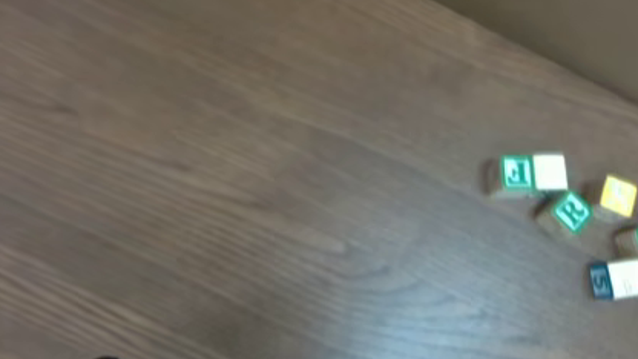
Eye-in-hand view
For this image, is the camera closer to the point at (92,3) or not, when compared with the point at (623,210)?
no
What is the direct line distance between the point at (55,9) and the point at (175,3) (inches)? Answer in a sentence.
The straight-line distance between the point at (55,9) and the point at (175,3) is 4.0 inches.
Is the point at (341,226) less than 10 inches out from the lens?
no
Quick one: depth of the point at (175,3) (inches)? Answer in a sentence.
The point at (175,3) sits 18.8 inches from the camera.
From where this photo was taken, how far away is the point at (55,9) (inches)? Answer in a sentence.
In camera coordinates, the point at (55,9) has a depth of 18.6 inches.
